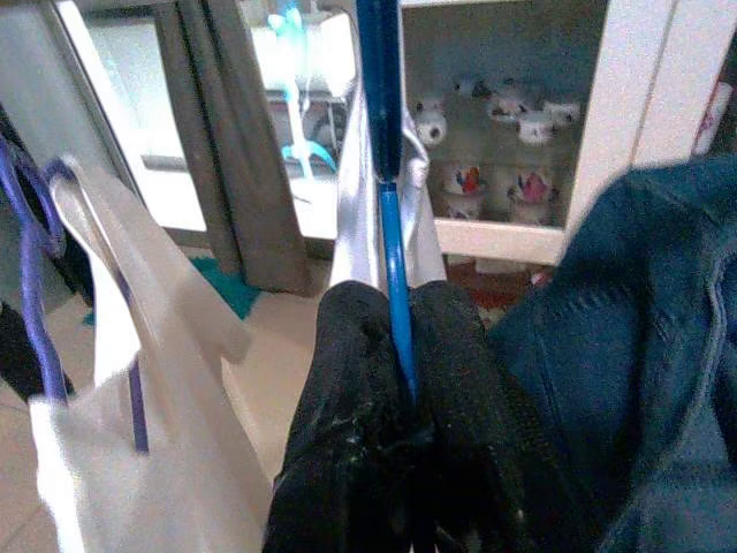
Prompt: Could you figure out which of the surface at (362, 220) and the surface at (373, 300) is farther away?
Response: surface at (362, 220)

Prompt: In this image, which is closer: the surface at (699, 76) or the surface at (613, 370)?
Response: surface at (613, 370)

Prompt: Which one is less deep in the scene, the surface at (75, 166) or the surface at (401, 453)?
Response: surface at (401, 453)

Prompt: the depth at the surface at (258, 173) (mm)? Leave out the unit.
Response: 1141

Prompt: distance from the surface at (362, 220) to the surface at (699, 76) (mm)? Leave out the unit.
Response: 610

